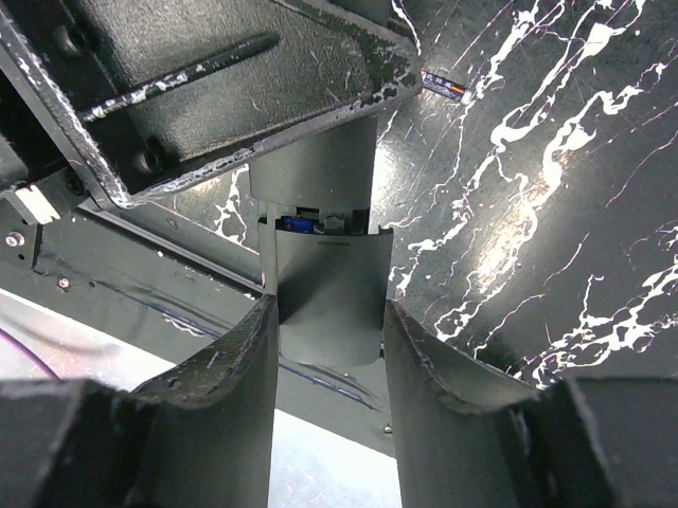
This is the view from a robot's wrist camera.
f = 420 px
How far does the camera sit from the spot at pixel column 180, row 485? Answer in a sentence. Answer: The spot at pixel column 180, row 485 has a depth from the camera of 6.1 cm.
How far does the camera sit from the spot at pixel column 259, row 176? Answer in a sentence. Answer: The spot at pixel column 259, row 176 has a depth from the camera of 12.6 cm.
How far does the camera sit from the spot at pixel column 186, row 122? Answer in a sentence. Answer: The spot at pixel column 186, row 122 has a depth from the camera of 10.8 cm.
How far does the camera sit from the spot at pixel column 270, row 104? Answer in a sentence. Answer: The spot at pixel column 270, row 104 has a depth from the camera of 10.4 cm.
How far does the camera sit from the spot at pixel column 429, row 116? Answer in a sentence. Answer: The spot at pixel column 429, row 116 has a depth from the camera of 29.1 cm.
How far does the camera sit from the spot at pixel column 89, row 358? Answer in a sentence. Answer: The spot at pixel column 89, row 358 has a depth from the camera of 44.0 cm.
